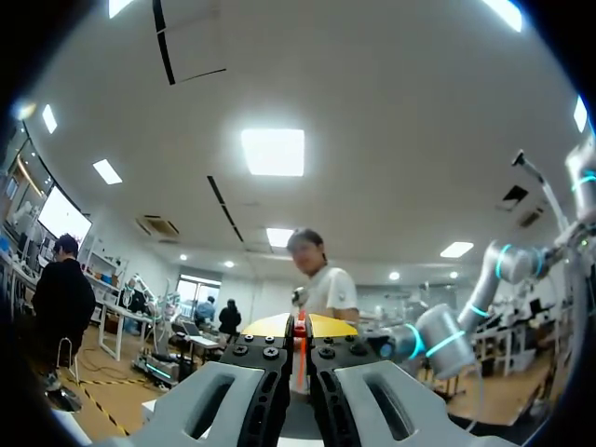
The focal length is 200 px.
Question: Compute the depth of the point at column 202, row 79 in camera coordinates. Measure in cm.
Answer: It's 114.7cm away.

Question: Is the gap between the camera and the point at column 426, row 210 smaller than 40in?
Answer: No

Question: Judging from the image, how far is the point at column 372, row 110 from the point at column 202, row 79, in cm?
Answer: It comes to 150.3cm.

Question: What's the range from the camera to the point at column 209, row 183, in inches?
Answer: About 91.0in from the camera.

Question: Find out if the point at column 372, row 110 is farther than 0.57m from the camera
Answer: Yes

